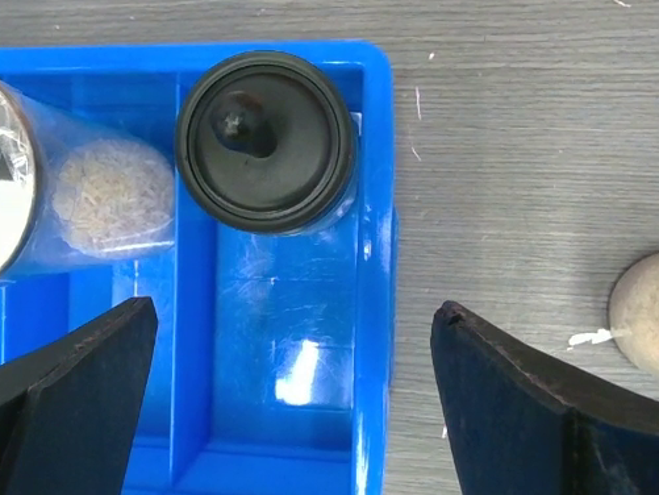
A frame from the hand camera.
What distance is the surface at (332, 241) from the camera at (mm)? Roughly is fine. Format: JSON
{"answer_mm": 300}
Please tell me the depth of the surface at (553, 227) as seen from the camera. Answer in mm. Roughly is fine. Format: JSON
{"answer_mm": 295}
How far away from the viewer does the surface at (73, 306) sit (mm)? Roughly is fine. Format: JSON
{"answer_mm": 312}
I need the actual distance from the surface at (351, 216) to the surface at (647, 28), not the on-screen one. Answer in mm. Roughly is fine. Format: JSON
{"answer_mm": 174}
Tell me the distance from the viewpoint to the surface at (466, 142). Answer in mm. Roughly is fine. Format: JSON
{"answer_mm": 297}
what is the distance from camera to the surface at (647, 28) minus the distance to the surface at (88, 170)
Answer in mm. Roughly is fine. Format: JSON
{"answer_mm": 93}
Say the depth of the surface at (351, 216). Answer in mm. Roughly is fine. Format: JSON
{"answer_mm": 299}
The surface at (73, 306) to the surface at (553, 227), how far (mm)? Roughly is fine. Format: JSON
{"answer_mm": 262}
